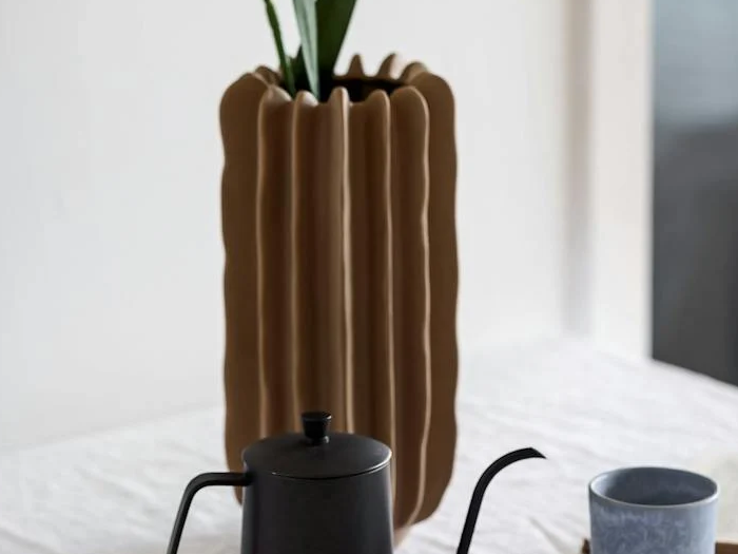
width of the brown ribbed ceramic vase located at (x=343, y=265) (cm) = 14.2
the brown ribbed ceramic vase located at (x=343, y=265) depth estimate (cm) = 186.9
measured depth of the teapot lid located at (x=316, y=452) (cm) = 175.6
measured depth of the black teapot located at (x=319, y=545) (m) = 1.735
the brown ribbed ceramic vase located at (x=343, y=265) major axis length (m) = 0.287
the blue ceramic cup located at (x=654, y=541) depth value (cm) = 179.1
